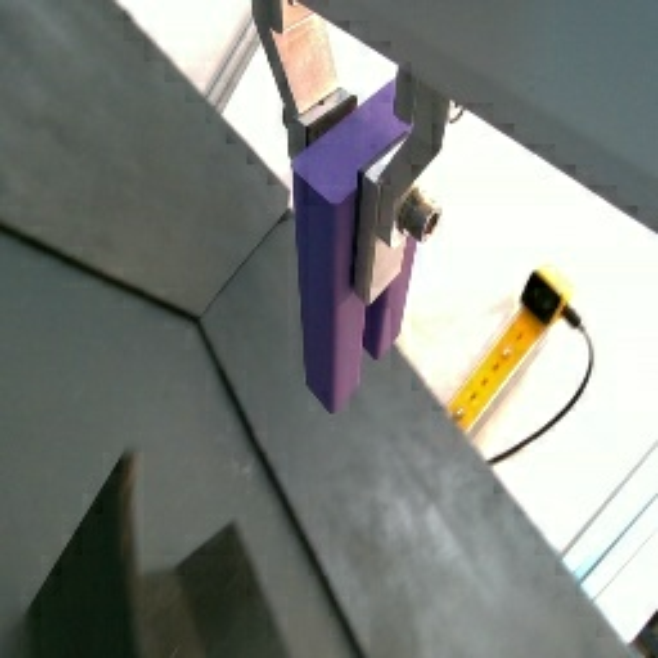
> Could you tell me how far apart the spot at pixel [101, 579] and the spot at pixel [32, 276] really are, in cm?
Roughly 25 centimeters.
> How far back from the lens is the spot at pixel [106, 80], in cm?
Roughly 39 centimeters.
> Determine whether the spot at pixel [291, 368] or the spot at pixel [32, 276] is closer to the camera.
The spot at pixel [32, 276].
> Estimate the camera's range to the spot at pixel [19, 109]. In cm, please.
Roughly 33 centimeters.
